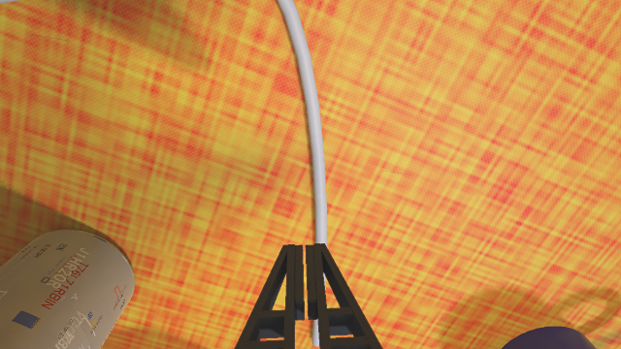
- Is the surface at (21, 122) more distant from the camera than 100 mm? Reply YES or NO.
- YES
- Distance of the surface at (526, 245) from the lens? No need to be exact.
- About 23 cm from the camera.
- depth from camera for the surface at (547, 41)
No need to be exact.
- About 18 cm from the camera.
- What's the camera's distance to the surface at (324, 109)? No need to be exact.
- Roughly 19 cm.
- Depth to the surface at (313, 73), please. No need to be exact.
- 19 cm or so.
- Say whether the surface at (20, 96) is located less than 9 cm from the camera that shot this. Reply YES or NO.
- NO
